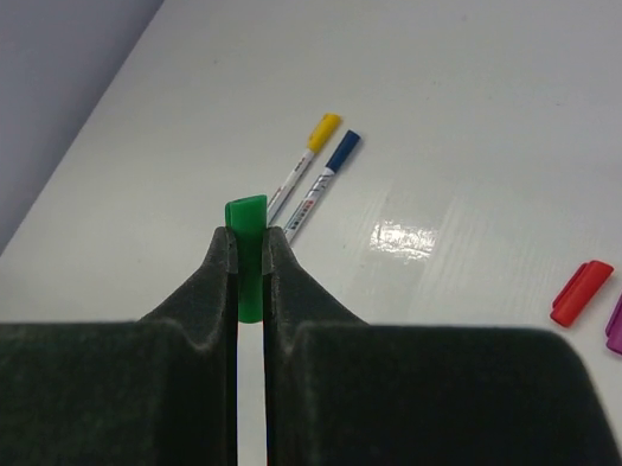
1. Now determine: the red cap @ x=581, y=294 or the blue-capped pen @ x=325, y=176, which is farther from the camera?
blue-capped pen
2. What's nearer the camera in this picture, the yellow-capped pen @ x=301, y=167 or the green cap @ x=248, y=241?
green cap
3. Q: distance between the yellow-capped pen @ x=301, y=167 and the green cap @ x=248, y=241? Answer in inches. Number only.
11.7
